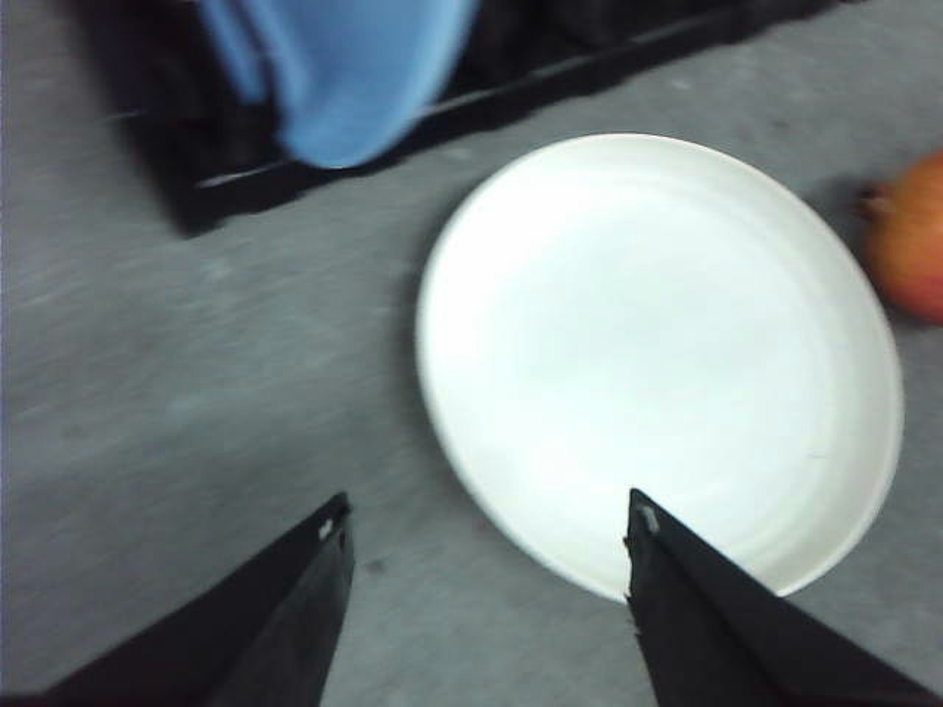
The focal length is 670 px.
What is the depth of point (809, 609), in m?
0.283
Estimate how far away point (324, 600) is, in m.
0.103
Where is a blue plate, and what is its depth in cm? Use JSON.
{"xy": [358, 67], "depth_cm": 26.5}
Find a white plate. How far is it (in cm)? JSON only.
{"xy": [643, 320], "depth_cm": 30.5}
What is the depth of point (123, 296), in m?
0.276
